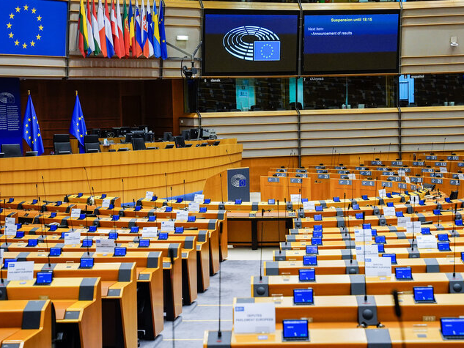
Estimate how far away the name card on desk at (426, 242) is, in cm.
839.8
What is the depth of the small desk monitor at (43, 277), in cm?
639.5
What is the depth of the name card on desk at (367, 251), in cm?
770.7
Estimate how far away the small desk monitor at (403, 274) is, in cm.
653.5
